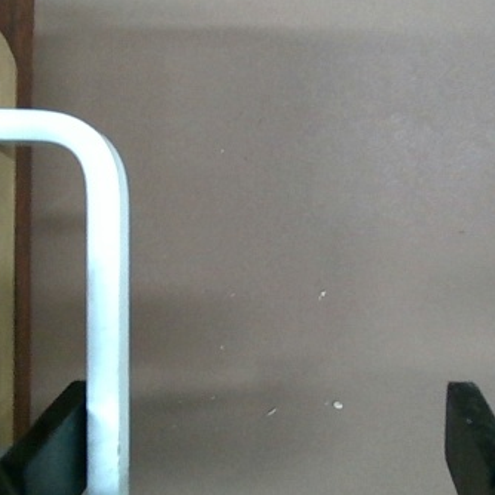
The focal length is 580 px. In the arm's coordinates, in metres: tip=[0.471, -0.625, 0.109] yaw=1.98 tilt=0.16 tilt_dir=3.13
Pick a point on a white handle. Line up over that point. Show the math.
White handle: at (20, 126)
Where the gripper would land: (277, 336)
Error right in the image: about -0.060 m
Error up in the image: about 0.078 m
Image right, in the arm's axes = (cos(yaw), sin(yaw)) = (cos(1.98), sin(1.98)) = (-0.398, 0.917)
Image up, in the arm's axes = (-sin(yaw), cos(yaw)) = (-0.917, -0.398)
Move = error right * image right + error up * image up = -0.060 * (-0.398, 0.917) + 0.078 * (-0.917, -0.398) = (-0.048, -0.086) m
New position = tip + move = (0.471, -0.625) + (-0.048, -0.086) = (0.423, -0.711) m
Length of the move = sqrt((-0.048)^2 + (-0.086)^2) = 0.098 m
Lined up before the move (within 0.02 m)? 0.098 >= 0.02, so no
